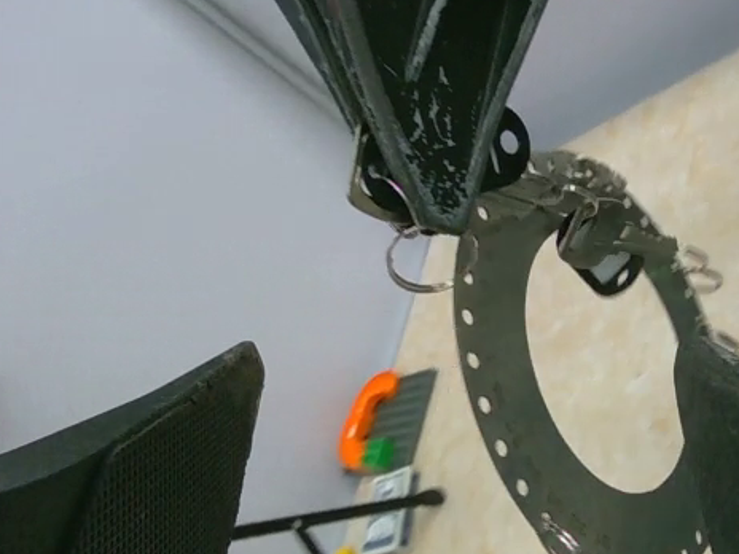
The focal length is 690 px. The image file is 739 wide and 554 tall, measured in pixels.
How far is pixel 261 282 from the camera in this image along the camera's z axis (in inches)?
35.55

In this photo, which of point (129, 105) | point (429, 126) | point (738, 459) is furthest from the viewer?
point (129, 105)

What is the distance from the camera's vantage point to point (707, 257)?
571mm

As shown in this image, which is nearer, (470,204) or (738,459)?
(738,459)

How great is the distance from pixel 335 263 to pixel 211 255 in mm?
177

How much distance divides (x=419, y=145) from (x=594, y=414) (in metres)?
0.507

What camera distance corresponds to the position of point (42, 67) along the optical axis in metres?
0.823

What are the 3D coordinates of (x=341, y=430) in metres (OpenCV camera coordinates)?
(-0.033, 0.198, 0.905)

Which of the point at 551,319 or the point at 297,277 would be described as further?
the point at 297,277

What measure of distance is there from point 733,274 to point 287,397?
545mm

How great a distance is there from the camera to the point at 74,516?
0.293 feet

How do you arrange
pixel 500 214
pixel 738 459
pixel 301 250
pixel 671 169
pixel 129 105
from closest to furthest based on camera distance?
pixel 738 459 → pixel 500 214 → pixel 671 169 → pixel 129 105 → pixel 301 250

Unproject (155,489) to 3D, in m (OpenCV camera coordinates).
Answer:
(-0.031, 0.031, 0.107)

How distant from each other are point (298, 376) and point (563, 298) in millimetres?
357

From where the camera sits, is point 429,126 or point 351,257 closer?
point 429,126

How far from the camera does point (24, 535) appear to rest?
3.21 inches

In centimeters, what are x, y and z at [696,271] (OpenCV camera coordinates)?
(29.3, -0.5, 58.1)

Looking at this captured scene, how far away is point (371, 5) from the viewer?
14.8cm

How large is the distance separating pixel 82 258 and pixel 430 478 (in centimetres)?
44.4

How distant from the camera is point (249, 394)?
144mm

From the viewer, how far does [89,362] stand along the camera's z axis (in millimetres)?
764

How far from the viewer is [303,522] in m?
0.635

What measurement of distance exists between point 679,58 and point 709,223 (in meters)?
0.291
